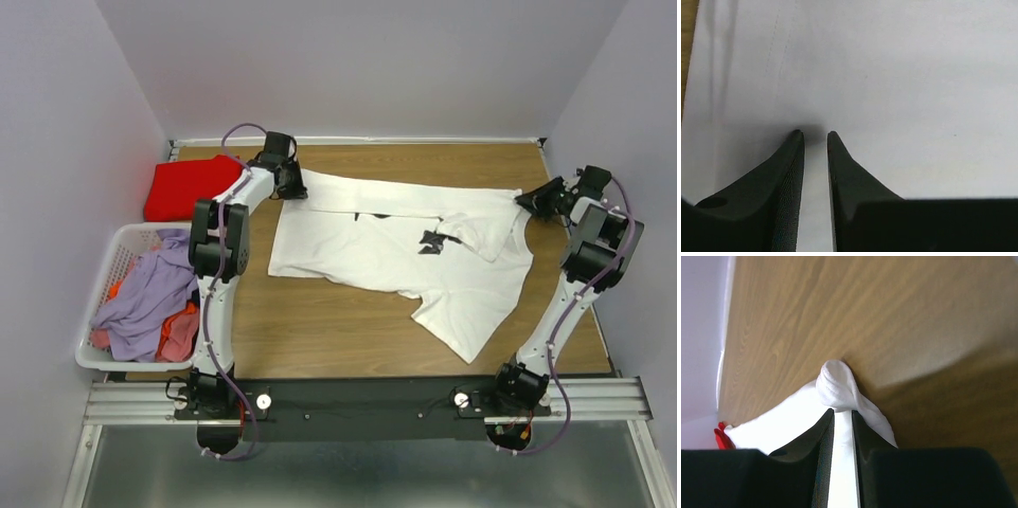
How far to the left or right of where the gripper is pointing is the white cloth at x=912, y=47? A rough figure will do. Don't use digits. -> right by two inches
How far from the camera would you say the white cloth at x=912, y=47 is? A rough figure will do. Don't use digits. -> six inches
